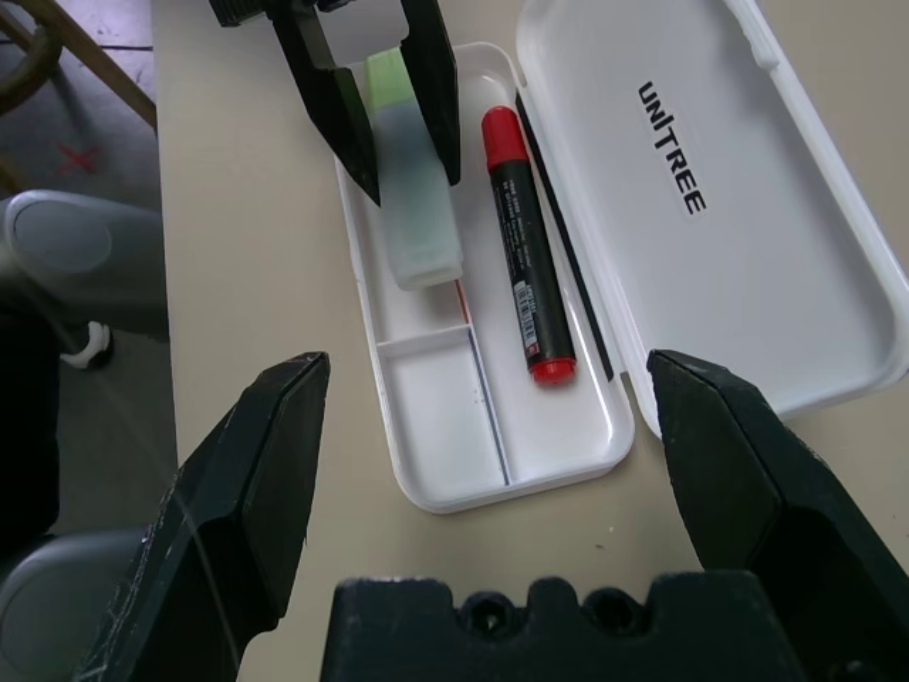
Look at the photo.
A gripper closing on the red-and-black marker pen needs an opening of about 1.7 cm.
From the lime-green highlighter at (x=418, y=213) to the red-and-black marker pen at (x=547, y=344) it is 6.7 cm.
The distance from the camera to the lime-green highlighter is 20.2 cm.
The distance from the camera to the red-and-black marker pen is 20.6 cm.
